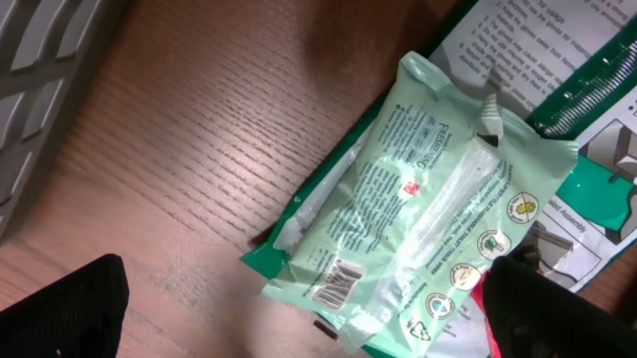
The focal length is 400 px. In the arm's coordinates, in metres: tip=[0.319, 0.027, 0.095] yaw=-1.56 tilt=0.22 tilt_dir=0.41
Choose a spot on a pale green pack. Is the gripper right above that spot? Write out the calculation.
Pale green pack: at (453, 179)
Spot straight below the gripper: (319, 152)
Offset right in the picture ≈ 0.055 m
Offset up in the picture ≈ 0.002 m
Picture right, in the arm's axes = (cos(yaw), sin(yaw)) = (cos(-1.56), sin(-1.56)) = (0.011, -1.000)
Picture up, in the arm's axes = (-sin(yaw), cos(yaw)) = (1.000, 0.011)
Move = offset right * picture right + offset up * picture up = 0.055 * (0.011, -1.000) + 0.002 * (1.000, 0.011) = (0.003, -0.055) m
New position = tip + move = (0.319, 0.027) + (0.003, -0.055) = (0.322, -0.028) m
Distance to move = sqrt(0.003^2 + (-0.055)^2) = 0.055 m
Lined up (within 0.02 m)? 0.055 >= 0.02, so no
